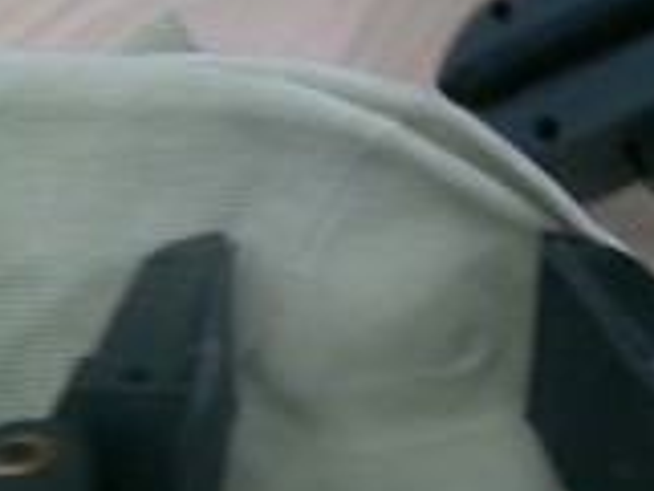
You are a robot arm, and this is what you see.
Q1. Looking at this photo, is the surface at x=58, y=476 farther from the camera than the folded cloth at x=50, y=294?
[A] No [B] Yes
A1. [A] No

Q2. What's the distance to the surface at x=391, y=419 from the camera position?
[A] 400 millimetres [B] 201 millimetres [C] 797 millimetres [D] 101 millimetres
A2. [D] 101 millimetres

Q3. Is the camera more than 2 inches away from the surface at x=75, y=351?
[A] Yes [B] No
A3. [A] Yes

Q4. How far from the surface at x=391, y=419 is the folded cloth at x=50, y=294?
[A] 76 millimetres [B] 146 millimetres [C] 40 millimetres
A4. [C] 40 millimetres

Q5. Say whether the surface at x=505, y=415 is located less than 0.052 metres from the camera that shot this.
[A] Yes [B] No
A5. [B] No

